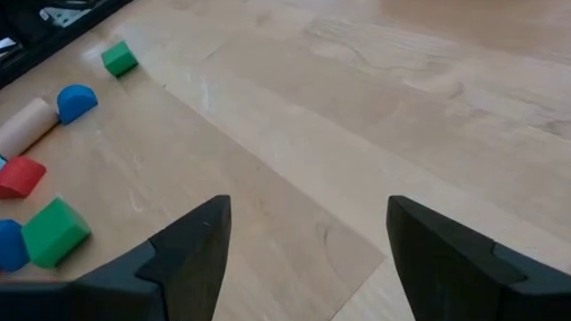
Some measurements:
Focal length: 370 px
From the fingertips, the distance to the red block located at <12, 183> comes to 0.283 m.
